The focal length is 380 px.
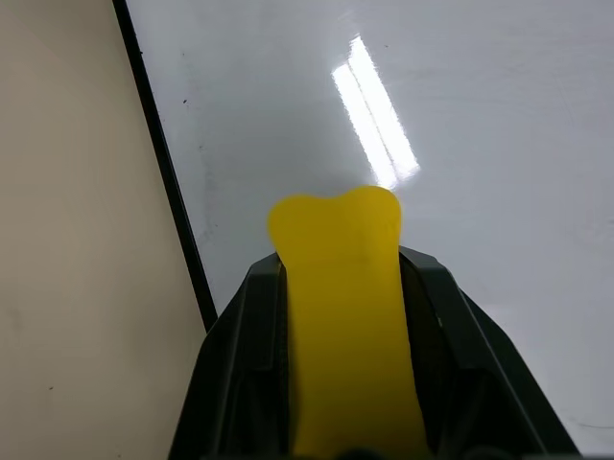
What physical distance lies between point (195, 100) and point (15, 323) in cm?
8.7

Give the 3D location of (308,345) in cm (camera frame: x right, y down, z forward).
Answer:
(0.1, 2.3, 7.5)

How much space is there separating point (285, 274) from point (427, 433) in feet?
0.13

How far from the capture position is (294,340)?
76 mm

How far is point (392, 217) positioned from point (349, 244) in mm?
13

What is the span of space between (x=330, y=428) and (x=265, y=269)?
3.4 centimetres

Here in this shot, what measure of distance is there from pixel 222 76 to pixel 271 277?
0.288 feet

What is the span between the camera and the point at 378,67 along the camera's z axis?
13.3 centimetres

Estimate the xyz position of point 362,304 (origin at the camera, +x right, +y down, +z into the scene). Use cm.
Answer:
(1.2, 1.5, 7.7)

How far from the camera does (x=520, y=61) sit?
0.415 feet

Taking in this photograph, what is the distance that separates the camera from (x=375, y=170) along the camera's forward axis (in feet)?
0.41

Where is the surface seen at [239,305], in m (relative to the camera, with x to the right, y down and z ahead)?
(-0.012, 0.014, 0.072)

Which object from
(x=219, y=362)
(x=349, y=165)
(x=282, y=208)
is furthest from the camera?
(x=349, y=165)

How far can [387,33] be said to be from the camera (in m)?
0.13

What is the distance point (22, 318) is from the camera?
0.10 metres

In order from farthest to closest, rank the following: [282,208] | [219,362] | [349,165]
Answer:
[349,165] > [282,208] > [219,362]

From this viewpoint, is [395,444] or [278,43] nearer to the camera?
[395,444]

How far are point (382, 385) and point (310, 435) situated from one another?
1.6 cm

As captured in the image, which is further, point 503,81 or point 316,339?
point 503,81

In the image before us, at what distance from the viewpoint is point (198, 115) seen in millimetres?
131

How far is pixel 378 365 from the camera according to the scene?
72 mm

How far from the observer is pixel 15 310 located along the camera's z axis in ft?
0.33
